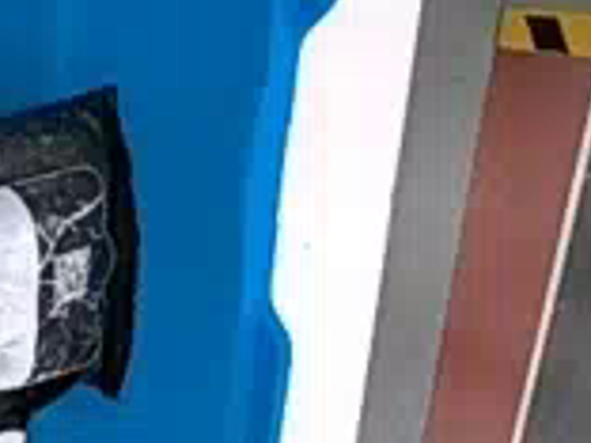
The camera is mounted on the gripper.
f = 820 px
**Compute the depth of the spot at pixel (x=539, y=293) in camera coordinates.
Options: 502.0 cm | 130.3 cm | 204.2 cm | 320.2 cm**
320.2 cm

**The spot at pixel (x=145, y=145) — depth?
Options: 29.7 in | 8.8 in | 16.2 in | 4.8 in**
8.8 in

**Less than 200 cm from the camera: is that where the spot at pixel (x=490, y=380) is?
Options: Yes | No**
No

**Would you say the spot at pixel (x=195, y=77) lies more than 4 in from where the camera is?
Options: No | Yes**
Yes

